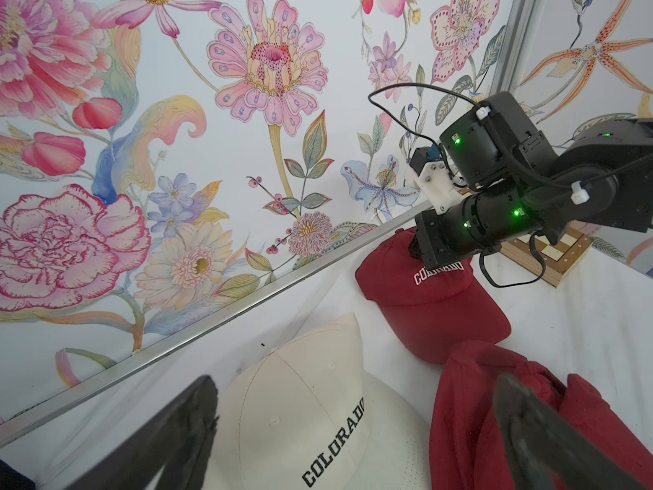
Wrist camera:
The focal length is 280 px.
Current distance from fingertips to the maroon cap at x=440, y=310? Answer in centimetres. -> roughly 31.7 cm
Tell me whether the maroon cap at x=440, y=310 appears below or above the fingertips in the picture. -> above
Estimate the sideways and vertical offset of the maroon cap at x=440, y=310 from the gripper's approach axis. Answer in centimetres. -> 11.4 cm right, 17.7 cm down
